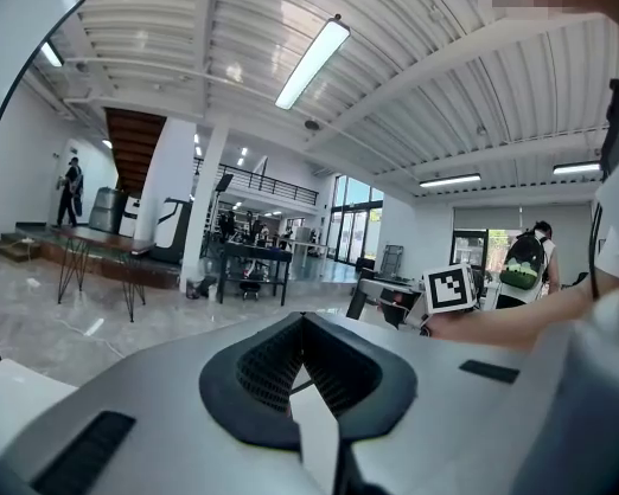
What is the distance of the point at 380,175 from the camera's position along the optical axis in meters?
3.76

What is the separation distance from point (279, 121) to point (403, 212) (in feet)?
13.59

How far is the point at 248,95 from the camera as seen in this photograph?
1871 mm

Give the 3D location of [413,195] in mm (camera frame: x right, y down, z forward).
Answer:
(2997, -1418, 4610)

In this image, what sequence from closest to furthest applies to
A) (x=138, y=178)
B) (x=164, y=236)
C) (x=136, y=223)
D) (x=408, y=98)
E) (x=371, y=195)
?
(x=408, y=98), (x=136, y=223), (x=164, y=236), (x=138, y=178), (x=371, y=195)

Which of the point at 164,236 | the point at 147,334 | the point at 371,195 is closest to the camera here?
the point at 147,334

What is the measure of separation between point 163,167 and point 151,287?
1.96 m

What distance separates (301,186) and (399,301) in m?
5.06

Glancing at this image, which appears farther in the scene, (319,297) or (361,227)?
(361,227)

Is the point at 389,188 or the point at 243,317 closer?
the point at 243,317

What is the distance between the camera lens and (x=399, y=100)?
1.60 m

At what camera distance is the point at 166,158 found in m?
2.30

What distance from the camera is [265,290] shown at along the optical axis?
309.4 centimetres

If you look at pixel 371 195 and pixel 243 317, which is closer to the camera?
pixel 243 317

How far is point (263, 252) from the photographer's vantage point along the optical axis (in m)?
2.58

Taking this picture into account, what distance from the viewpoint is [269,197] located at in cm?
470.1

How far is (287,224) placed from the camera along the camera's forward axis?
5295 millimetres

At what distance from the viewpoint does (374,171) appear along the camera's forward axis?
3.75 meters

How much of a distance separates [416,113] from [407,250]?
3.83m

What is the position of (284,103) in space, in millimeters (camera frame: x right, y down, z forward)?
(-279, -1628, 1629)

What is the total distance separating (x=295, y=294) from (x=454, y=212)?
456.2 centimetres

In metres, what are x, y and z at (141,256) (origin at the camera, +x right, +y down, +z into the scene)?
(-2.666, 0.220, 2.215)

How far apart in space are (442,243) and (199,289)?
5.43 metres
